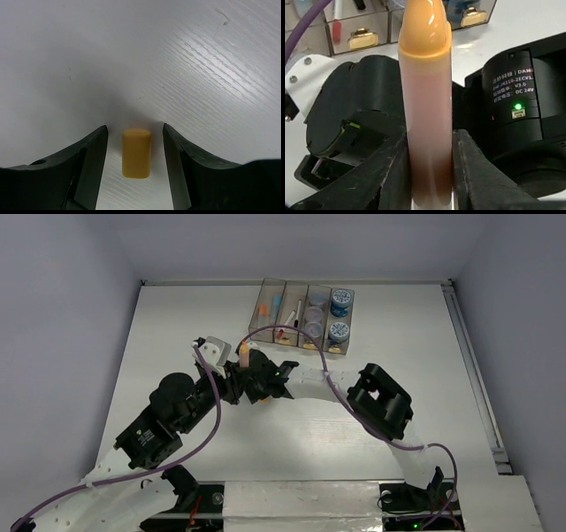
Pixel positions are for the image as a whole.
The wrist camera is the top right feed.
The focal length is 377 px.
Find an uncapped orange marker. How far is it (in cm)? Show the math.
Pixel: (425, 89)
Opposite edges: (402, 84), (451, 84)
Size in the image = 451 − 402 = 49 px
Real size ≈ 1.4 cm
Depth = focal length × real size / size in the image = 377 × 1.4 / 49 = 10.8 cm
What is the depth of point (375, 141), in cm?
21.1
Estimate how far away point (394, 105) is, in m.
0.20
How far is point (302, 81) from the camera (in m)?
0.28
